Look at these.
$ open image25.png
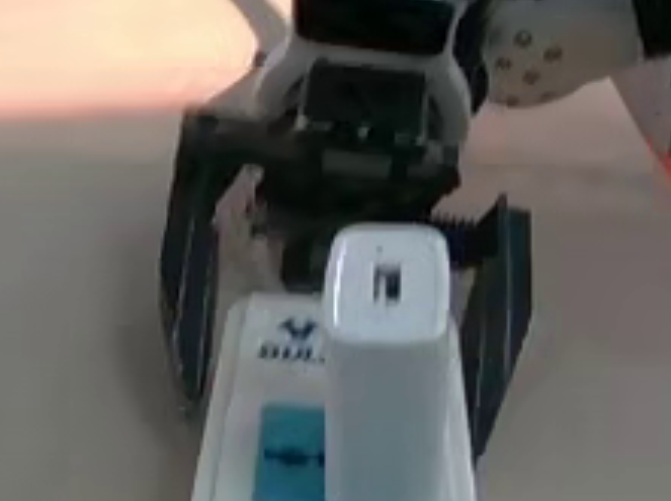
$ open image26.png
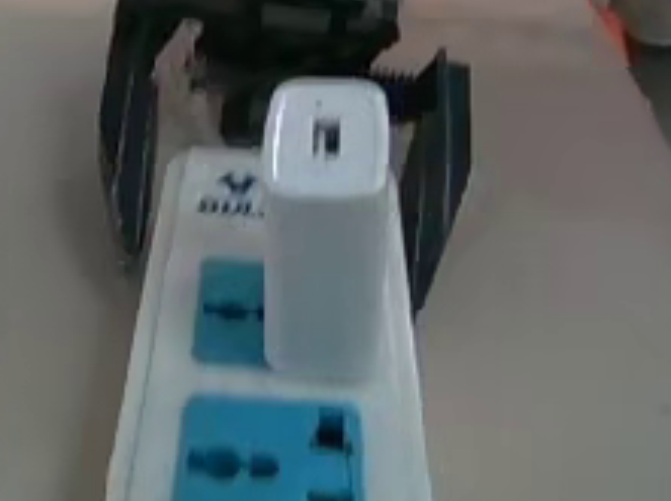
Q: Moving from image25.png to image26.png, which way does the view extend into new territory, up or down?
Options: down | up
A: down
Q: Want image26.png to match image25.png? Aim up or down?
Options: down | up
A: up
